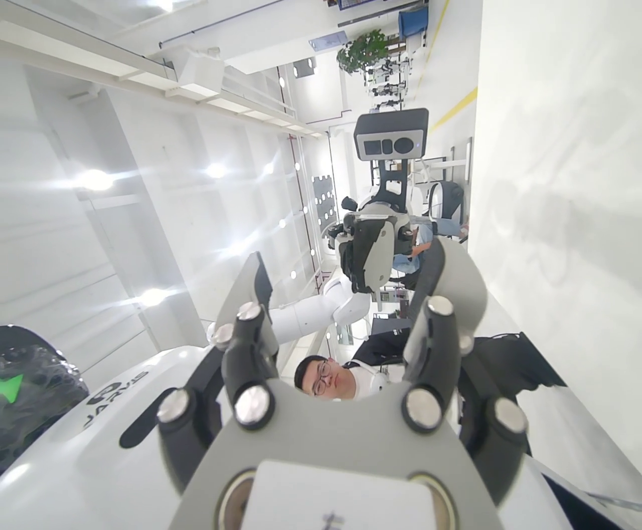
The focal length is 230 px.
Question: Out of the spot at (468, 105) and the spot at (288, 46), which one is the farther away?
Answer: spot at (288, 46)

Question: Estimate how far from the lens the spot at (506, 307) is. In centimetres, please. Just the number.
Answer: 35.1

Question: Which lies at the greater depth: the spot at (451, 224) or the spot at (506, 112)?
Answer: spot at (451, 224)

